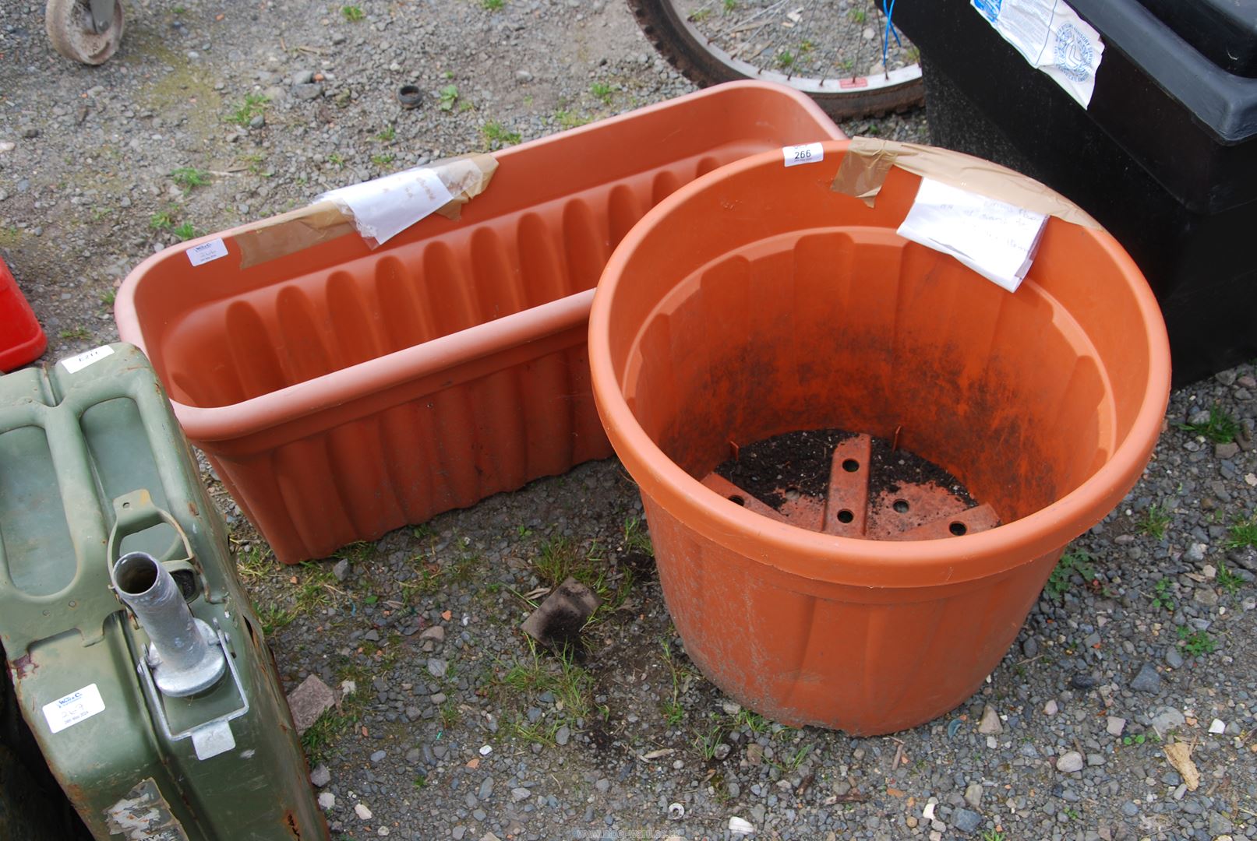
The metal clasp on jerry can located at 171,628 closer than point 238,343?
Yes
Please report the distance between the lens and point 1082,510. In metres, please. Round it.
1.0 metres
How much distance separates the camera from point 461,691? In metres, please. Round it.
1.3 metres
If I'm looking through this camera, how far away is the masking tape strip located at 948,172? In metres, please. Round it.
1.2 metres
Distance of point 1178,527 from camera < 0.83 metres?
No
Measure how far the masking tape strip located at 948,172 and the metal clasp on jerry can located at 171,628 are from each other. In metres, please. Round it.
0.7 metres
